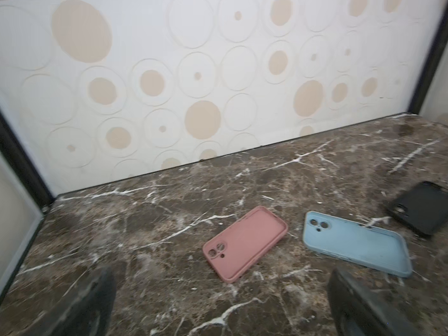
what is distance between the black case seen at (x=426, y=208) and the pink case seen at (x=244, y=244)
0.349 meters

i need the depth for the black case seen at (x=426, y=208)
0.400 meters

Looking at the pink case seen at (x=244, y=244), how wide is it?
0.078 meters

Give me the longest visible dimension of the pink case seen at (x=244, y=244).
0.153 meters

